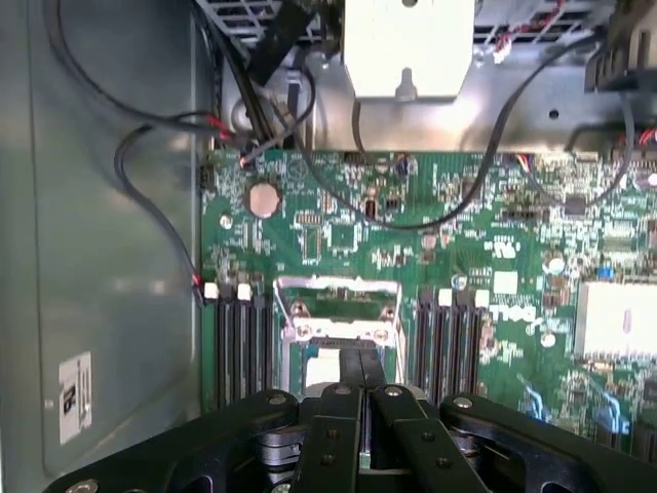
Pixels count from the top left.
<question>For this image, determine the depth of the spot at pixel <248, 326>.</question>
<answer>Maybe 254 millimeters.</answer>
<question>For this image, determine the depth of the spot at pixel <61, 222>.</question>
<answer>Maybe 144 millimeters.</answer>
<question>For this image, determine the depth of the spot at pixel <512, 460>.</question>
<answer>Maybe 91 millimeters.</answer>
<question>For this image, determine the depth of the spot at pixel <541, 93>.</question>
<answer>Maybe 239 millimeters.</answer>
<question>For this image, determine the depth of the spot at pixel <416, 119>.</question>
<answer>Maybe 249 millimeters.</answer>
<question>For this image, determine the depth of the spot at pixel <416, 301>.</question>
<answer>Maybe 245 millimeters.</answer>
